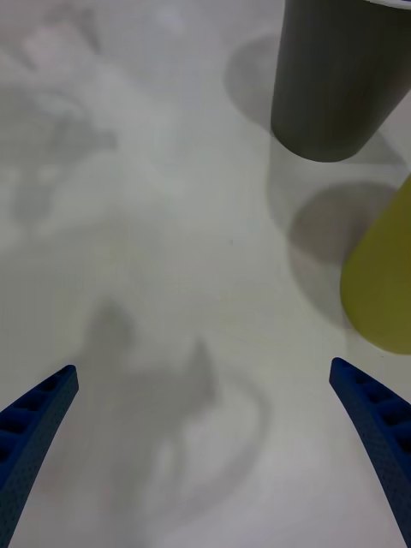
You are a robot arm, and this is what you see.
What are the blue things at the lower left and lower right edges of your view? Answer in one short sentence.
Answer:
They are the fingers of my gripper.
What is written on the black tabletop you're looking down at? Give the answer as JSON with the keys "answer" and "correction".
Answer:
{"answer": null, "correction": "The surface is pale whitish-gray, not black, and I see no writing on it."}
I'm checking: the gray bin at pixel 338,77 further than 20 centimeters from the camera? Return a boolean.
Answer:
true
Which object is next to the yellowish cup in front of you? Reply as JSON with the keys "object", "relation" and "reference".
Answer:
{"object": "dark gray cup", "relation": "next to", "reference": "yellowish cup"}
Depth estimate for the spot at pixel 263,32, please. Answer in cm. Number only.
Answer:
59
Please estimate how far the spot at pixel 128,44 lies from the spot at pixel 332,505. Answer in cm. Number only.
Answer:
73
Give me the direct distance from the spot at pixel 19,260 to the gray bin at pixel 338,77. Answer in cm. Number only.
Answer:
43
